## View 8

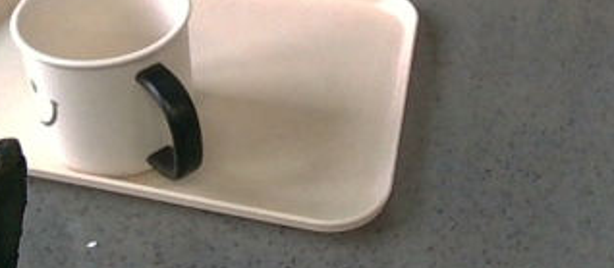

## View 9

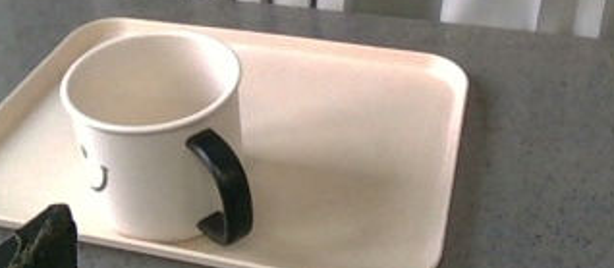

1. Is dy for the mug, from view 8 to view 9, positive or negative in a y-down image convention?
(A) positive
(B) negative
A
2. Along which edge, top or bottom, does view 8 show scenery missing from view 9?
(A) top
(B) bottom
B
